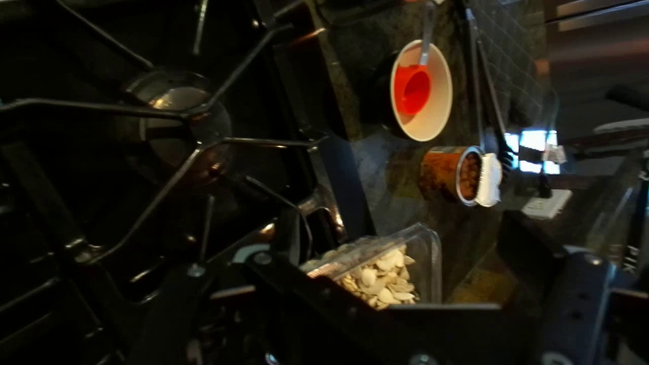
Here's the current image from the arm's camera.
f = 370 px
How far into the scene is the open can located at x=440, y=173, counting from the camera? Use cm. Round it.

51 cm

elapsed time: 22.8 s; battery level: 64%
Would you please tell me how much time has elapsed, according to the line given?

The elapsed time is 22.8 seconds.

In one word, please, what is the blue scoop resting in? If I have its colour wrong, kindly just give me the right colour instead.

Red

How far does the red scoop located at x=416, y=91 sit from the open can located at x=440, y=173? Use cm. Round it.

12 cm

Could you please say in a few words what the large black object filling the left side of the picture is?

A gas stove top

Is the surface at x=490, y=121 nearer to the camera than the bowl located at x=441, y=99, or the other way round?

the bowl located at x=441, y=99

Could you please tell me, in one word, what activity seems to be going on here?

Cooking

The surface at x=173, y=315 is how far from the camera? Use cm. Round it.

9 cm

